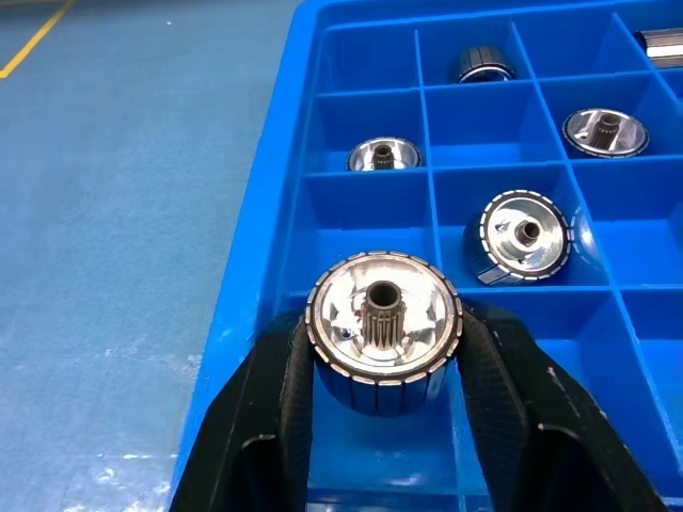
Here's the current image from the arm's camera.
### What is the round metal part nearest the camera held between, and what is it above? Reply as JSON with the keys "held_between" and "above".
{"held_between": "two black gripper fingers", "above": "blue compartment tray"}

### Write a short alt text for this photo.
A black gripper holds a cylindrical metal part over a blue divided tray.

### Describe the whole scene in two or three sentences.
A black two-fingered gripper holds a shiny, round metal part with a hollow, ridged post in its centre. Below it is a blue tray divided into compartments, some empty and some holding similar metal parts. The tray sits on a blue-grey surface with a yellow line in the upper left corner.

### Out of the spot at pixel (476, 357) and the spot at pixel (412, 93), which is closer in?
the spot at pixel (476, 357)

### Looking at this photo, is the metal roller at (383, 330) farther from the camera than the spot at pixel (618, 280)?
no

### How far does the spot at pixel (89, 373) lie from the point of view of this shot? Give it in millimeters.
191 mm

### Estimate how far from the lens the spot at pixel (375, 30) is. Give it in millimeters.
213 mm

